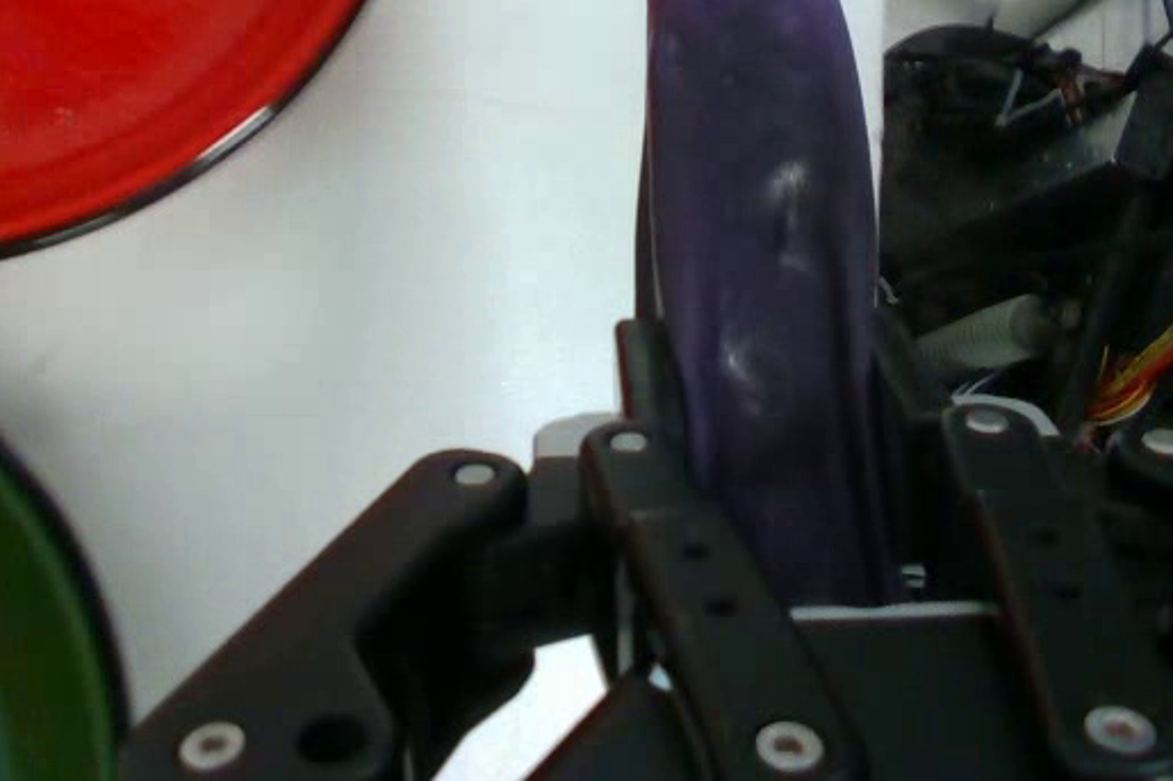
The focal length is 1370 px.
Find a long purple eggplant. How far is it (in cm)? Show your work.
Pixel: (759, 237)
Endpoints: (645, 152), (866, 139)
Size in the image = √((866 − 645)² + (152 − 139)²) = 221 px
Actual size ≈ 2.9 cm
Distance from the camera = focal length × actual size / size in the image = 1370 × 2.9 / 221 = 18.0 cm
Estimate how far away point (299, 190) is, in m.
0.346
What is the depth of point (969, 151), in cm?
82.3
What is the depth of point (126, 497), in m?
0.324
